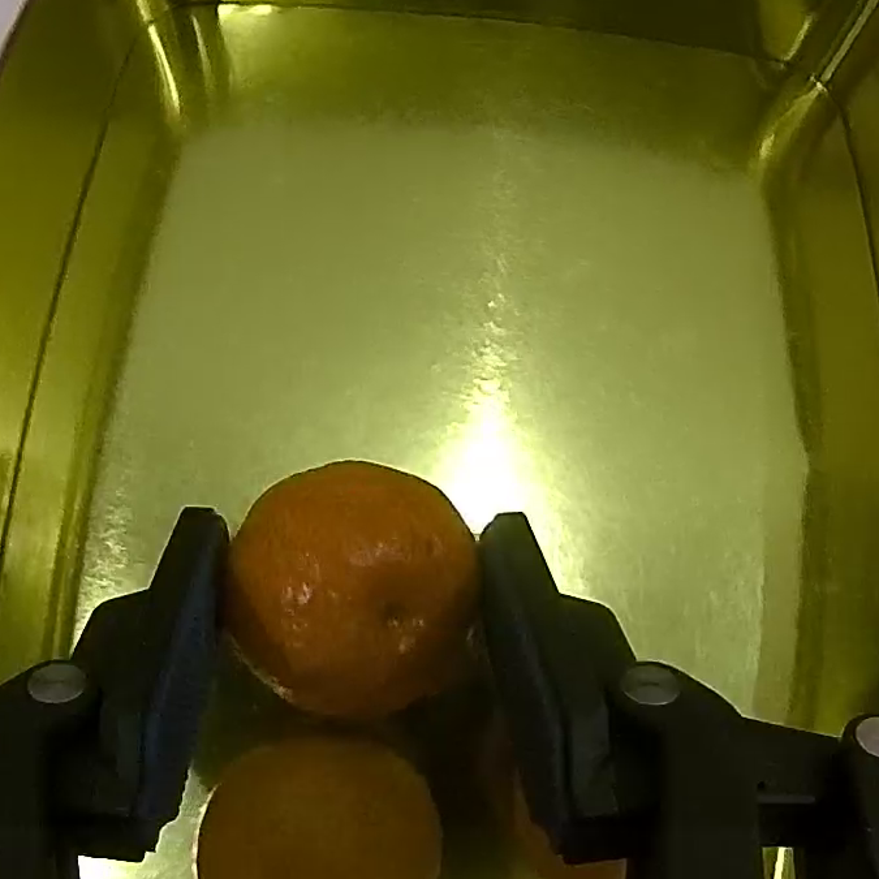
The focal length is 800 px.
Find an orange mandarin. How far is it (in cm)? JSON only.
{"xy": [353, 615], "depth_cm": 9.8}
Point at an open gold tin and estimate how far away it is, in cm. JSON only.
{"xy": [477, 224], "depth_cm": 15.6}
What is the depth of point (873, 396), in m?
0.138
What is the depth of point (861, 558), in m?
0.126
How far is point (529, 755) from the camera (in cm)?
7.6
